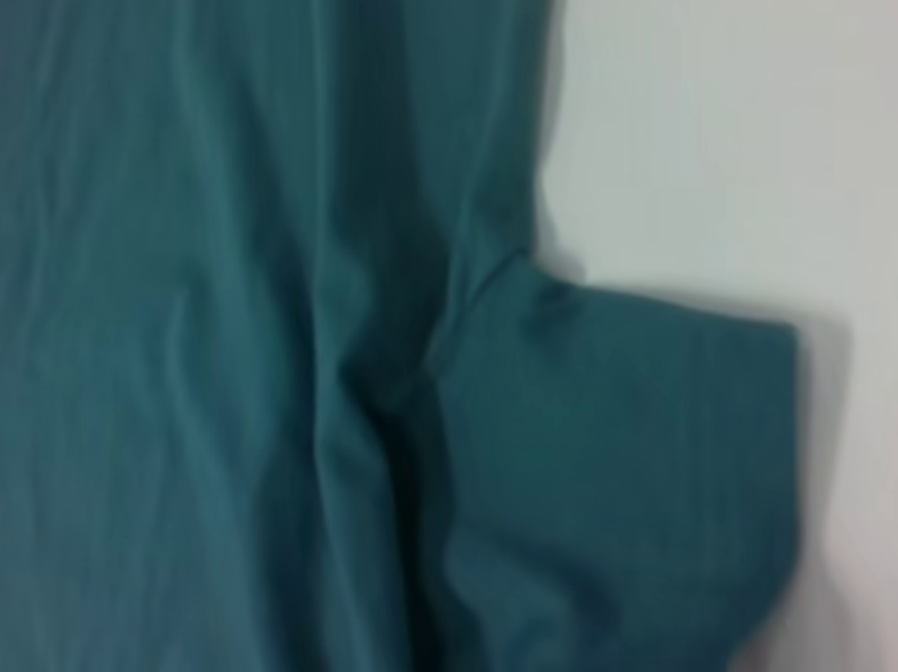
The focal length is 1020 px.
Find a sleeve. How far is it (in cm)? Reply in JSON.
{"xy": [611, 441], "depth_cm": 24.4}
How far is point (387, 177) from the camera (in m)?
0.30
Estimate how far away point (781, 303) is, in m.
0.23
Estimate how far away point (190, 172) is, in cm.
36.4
